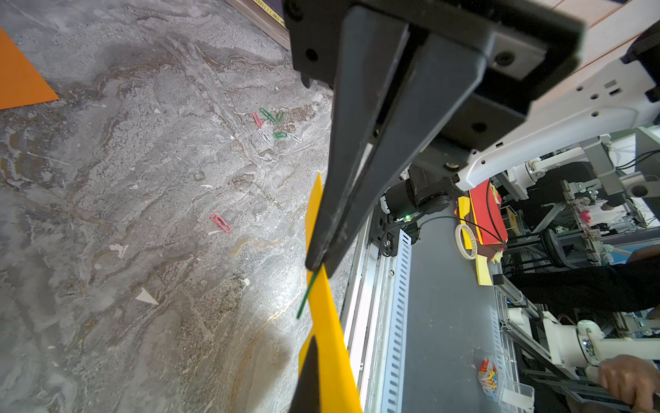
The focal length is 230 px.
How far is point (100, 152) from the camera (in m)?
0.23
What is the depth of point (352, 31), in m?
0.07
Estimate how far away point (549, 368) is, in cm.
68.1
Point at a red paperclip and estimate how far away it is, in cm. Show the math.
Position in the image: (216, 218)
Edges: (211, 214), (230, 231)
Apparent span = √((230 − 211)² + (231 − 214)²) = 25 px
Physical span ≈ 2.8 cm
Depth = focal length × physical span ÷ apparent span = 230 × 2.8 ÷ 25 = 25.8 cm
